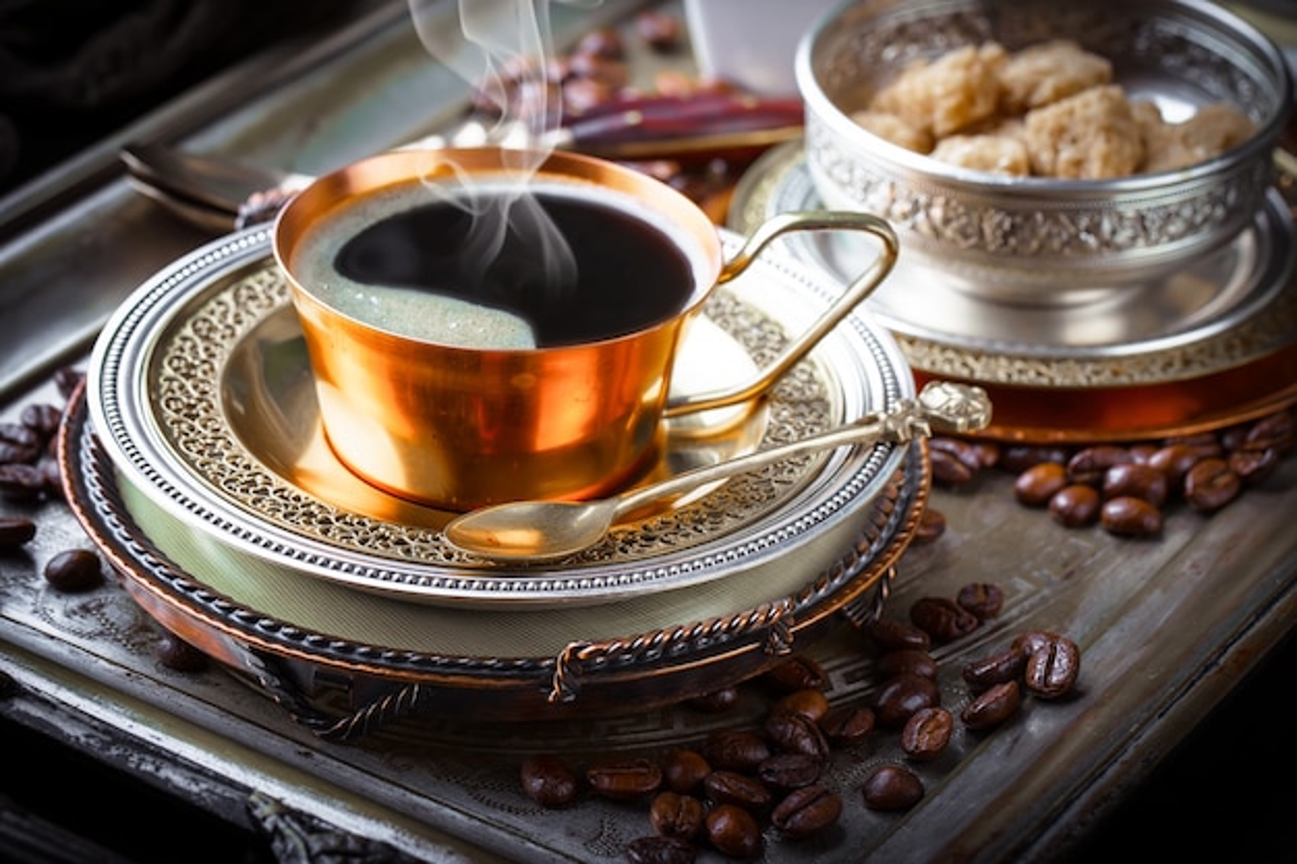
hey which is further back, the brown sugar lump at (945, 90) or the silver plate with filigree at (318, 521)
brown sugar lump

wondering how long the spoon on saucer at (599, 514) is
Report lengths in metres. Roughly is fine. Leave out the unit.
0.10

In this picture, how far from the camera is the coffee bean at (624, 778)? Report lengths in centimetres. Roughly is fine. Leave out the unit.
45

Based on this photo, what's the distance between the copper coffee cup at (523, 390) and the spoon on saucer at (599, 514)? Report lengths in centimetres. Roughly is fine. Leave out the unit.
3

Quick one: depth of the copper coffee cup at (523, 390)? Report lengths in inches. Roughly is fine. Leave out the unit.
18

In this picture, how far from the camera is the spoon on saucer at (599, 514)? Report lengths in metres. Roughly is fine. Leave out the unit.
0.45

